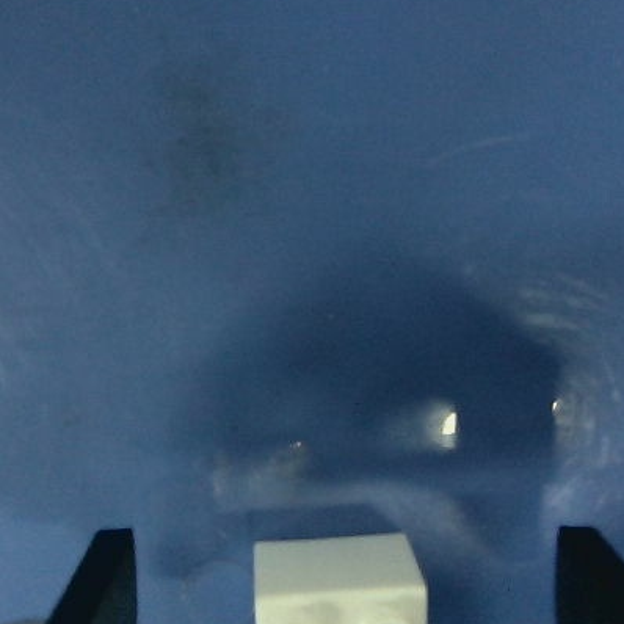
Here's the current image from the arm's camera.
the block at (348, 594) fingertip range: 0.022 meters
